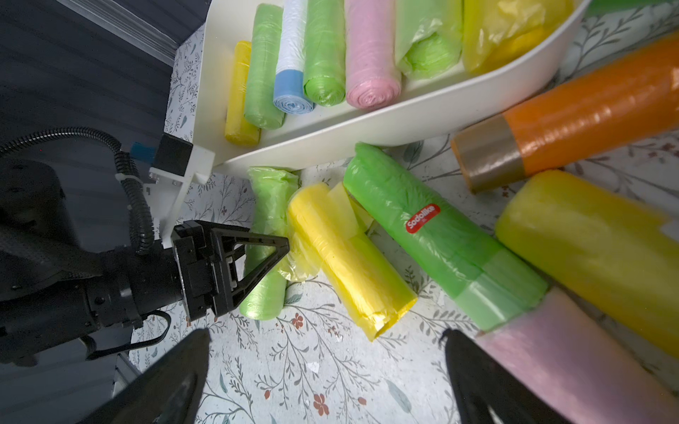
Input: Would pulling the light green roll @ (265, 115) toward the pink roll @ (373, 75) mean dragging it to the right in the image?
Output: Yes.
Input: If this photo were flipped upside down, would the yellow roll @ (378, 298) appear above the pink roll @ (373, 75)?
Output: Yes.
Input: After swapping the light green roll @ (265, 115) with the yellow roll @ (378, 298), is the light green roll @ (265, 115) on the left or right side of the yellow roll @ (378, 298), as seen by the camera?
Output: Right.
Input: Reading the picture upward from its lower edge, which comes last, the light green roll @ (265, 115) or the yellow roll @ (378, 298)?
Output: The light green roll.
